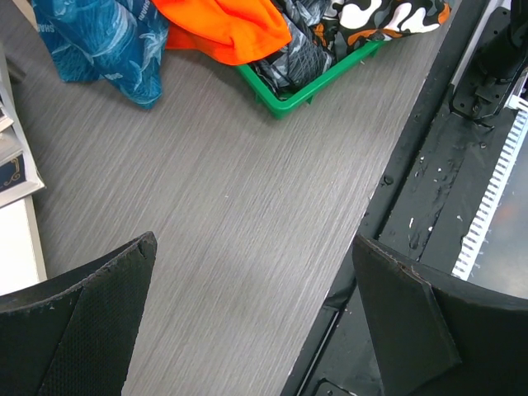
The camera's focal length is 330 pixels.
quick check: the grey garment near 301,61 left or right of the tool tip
My answer: right.
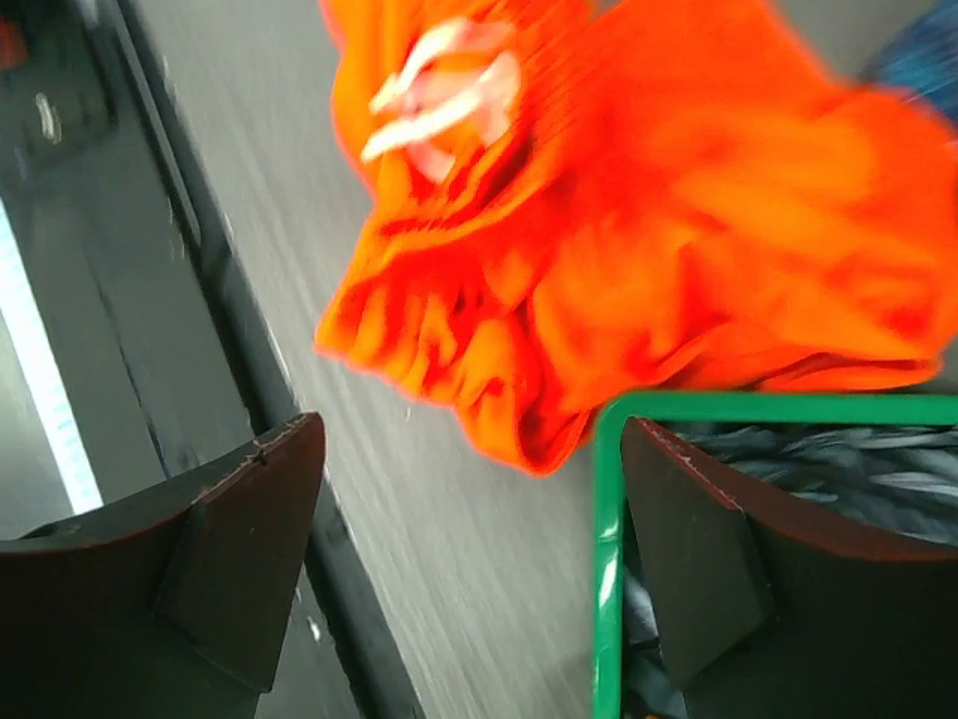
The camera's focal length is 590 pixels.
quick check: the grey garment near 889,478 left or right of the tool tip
My answer: right.
